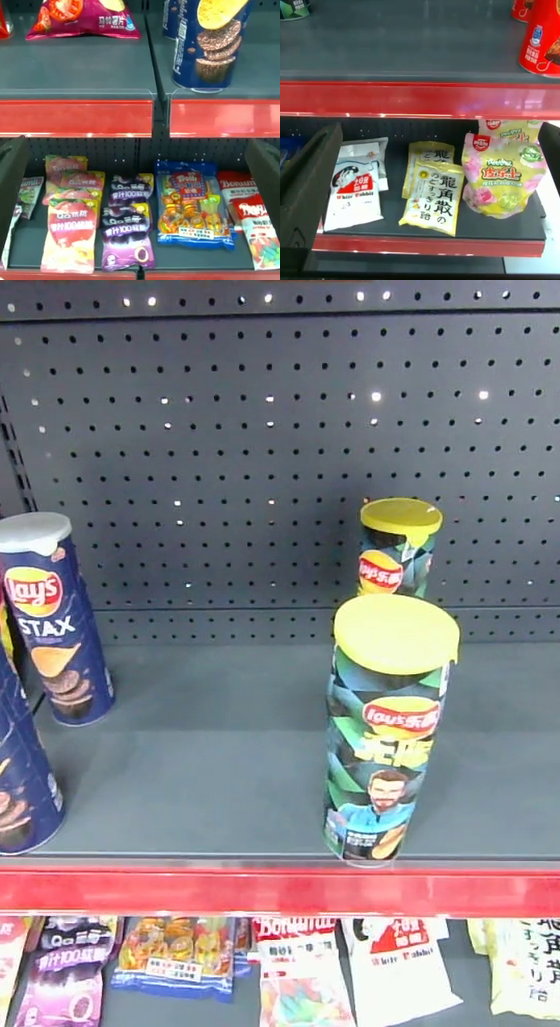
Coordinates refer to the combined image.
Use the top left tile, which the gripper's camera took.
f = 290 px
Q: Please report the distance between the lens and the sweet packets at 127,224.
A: From where the picture was taken, the sweet packets at 127,224 is about 62.7 cm away.
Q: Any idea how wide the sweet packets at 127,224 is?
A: From the image, the width of the sweet packets at 127,224 is estimated at 10.7 cm.
